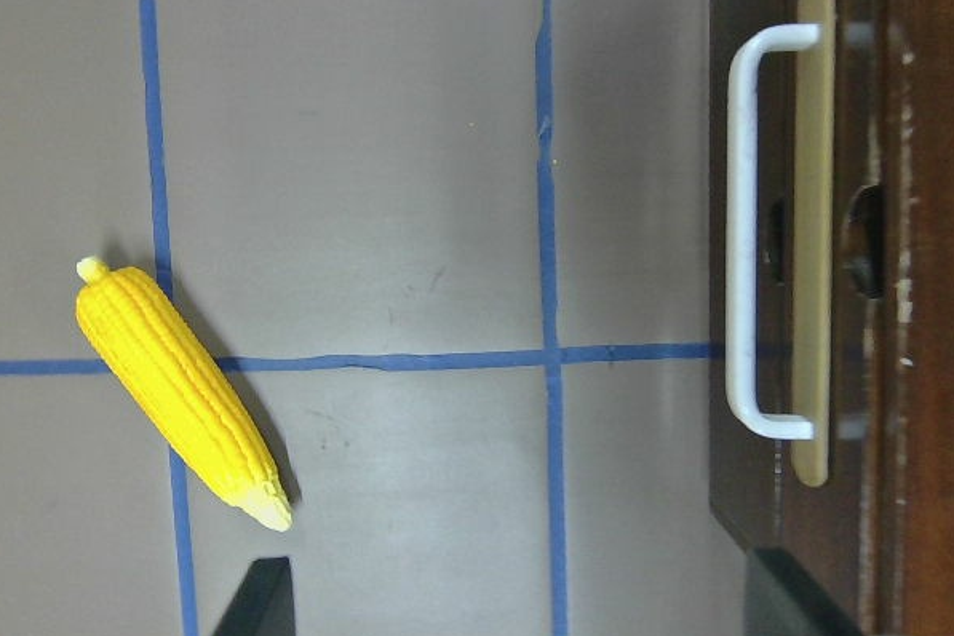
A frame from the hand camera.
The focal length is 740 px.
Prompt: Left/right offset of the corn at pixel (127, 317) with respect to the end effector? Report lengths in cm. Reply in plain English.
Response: Compared with the fingertips, the corn at pixel (127, 317) sits off to the side by 20.3 cm left.

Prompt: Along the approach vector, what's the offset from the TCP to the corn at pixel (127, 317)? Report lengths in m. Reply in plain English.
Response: In the gripper's forward direction, the gap from the tips to the corn at pixel (127, 317) measures 0.266 m.

